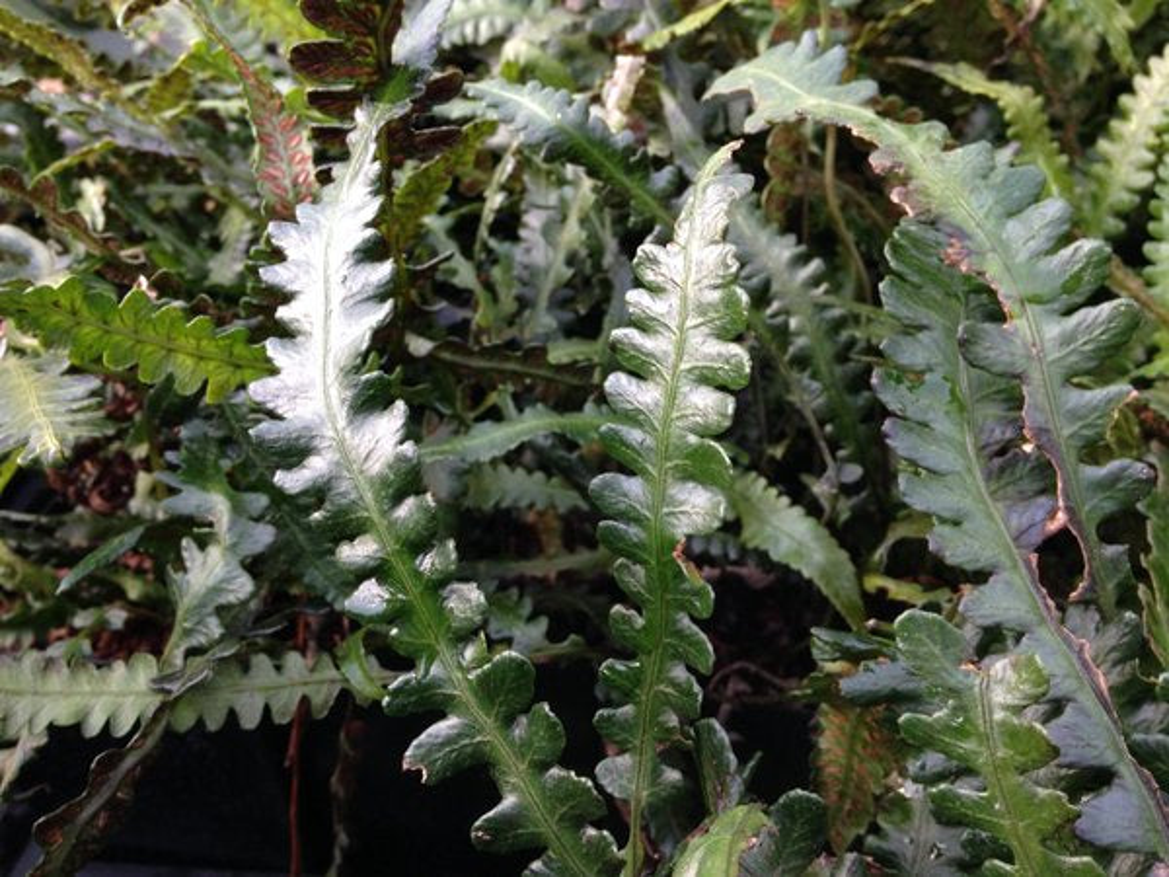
depth to the fern leaflet @ (x=667, y=482): 375 millimeters.
